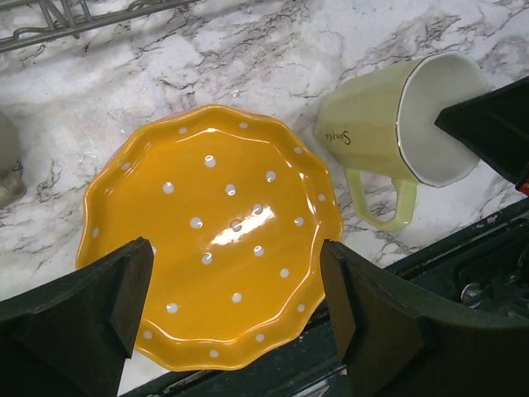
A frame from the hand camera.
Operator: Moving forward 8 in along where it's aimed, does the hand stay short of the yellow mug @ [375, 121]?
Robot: No.
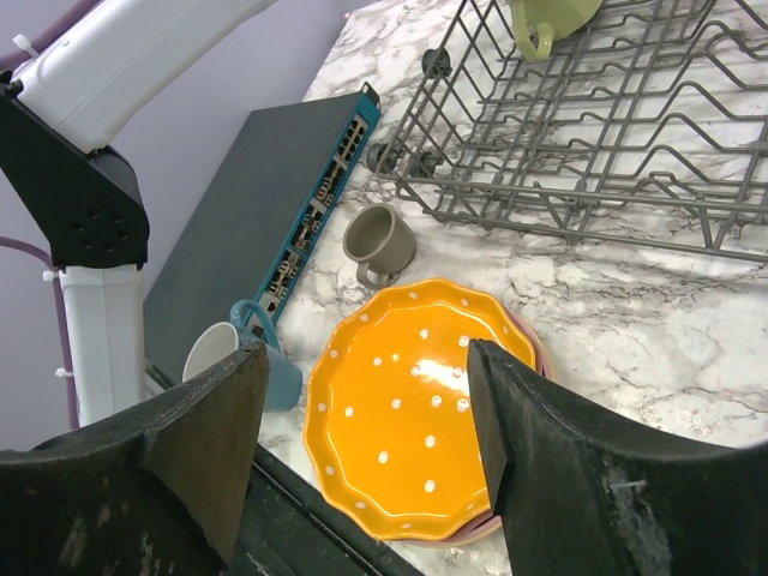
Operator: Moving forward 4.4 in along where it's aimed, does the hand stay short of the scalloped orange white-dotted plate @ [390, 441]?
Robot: No.
